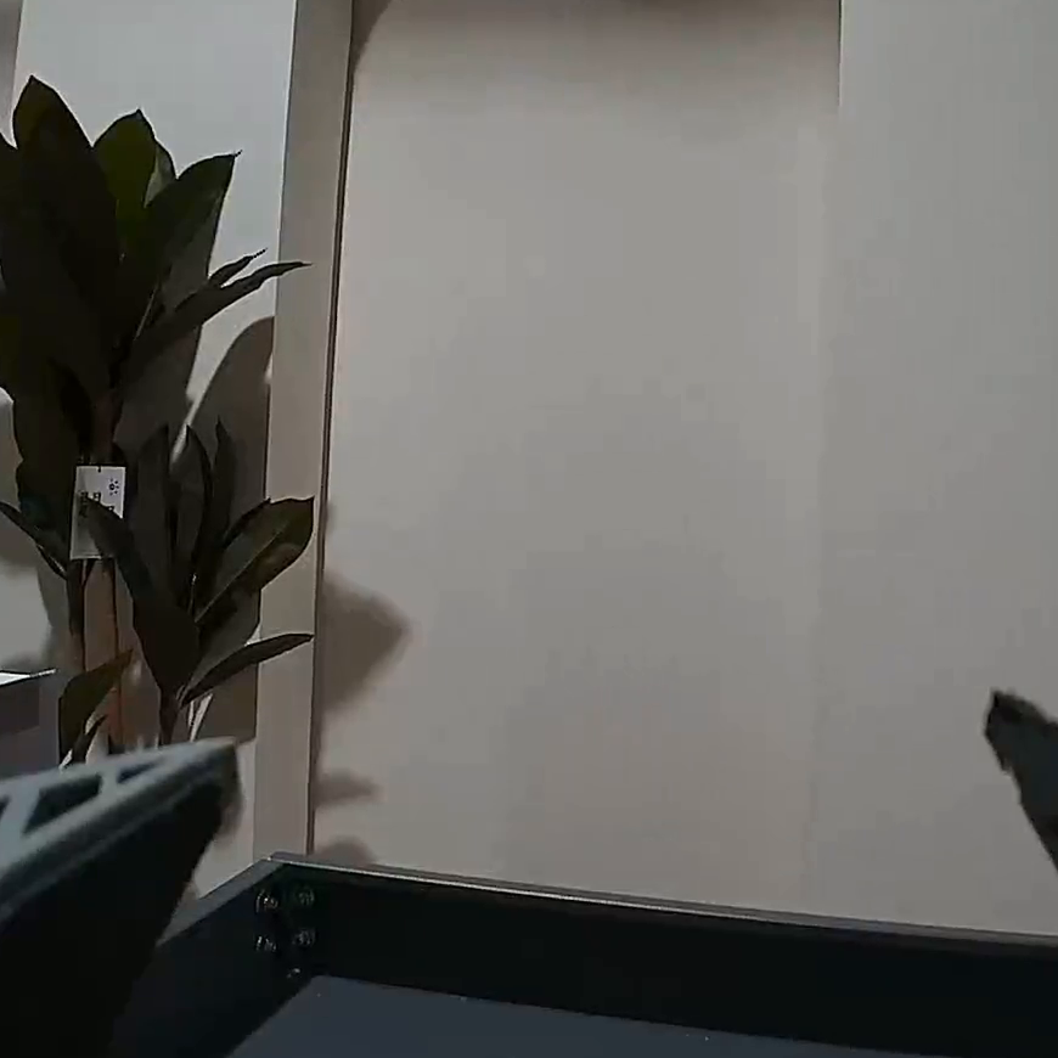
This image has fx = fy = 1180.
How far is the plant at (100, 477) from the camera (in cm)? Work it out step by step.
True span ≈ 73.7 cm
Edge pixels: (76, 120), (116, 694)
Apparent span = √((116 - 76)² + (694 - 120)²) = 575 px
Depth = focal length · true span / apparent span = 1180 · 73.7 / 575 = 151.2 cm
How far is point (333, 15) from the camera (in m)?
1.819
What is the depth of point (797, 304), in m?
1.747
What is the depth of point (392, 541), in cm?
186.6
